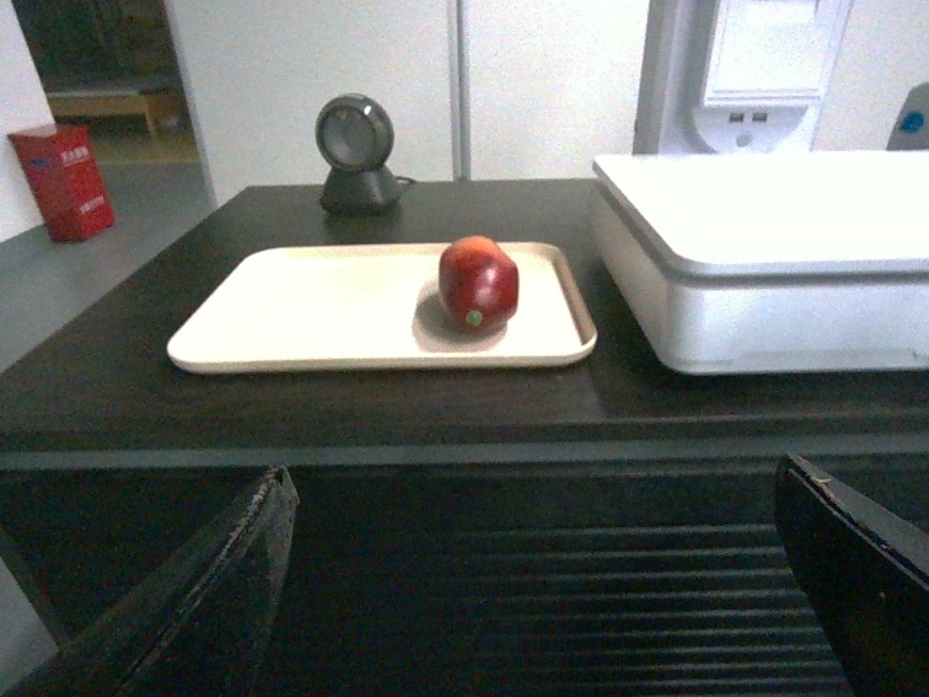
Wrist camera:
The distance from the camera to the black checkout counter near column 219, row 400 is 37.3cm.
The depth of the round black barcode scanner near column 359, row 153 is 70.1cm.
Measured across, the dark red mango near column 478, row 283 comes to 5.7cm.
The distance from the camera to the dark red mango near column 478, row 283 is 40.5cm.
